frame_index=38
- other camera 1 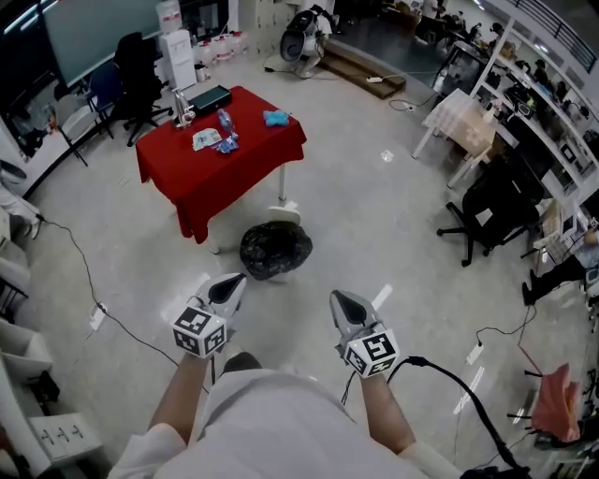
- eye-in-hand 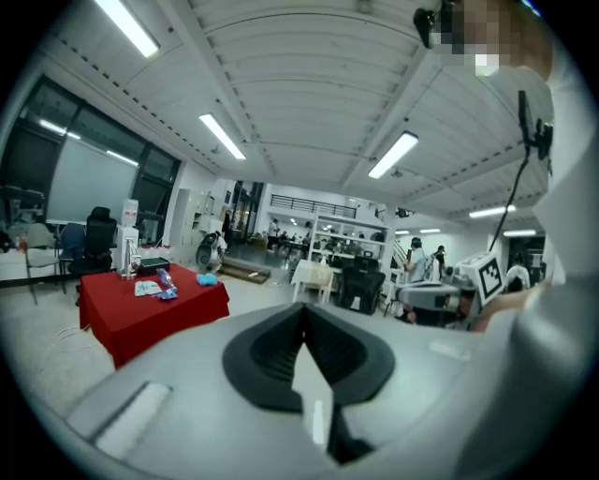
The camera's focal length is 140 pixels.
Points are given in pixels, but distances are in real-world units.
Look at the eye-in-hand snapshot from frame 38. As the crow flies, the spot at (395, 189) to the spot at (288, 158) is 2.97 m.
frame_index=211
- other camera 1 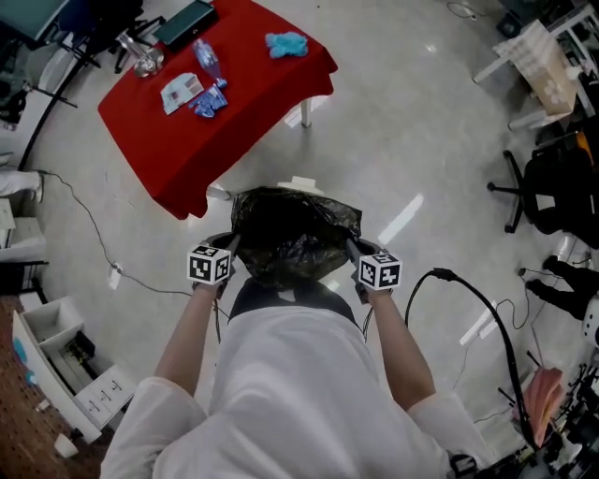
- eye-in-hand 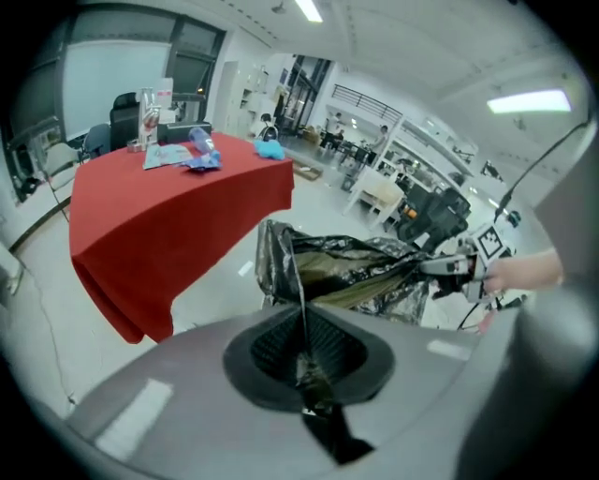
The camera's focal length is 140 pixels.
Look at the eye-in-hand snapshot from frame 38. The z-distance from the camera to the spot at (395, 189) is 3.40 m.
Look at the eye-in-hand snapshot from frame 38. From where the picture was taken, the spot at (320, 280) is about 2.36 m away.
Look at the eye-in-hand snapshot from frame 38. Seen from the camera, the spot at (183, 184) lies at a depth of 2.78 m.
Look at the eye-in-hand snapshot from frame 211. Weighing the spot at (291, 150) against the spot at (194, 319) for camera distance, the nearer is the spot at (194, 319).
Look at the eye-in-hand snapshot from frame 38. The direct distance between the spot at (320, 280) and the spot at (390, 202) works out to 3.29 m.
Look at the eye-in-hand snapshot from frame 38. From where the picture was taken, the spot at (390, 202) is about 3.77 m away.
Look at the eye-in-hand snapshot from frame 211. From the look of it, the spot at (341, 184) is 3.19 m from the camera.
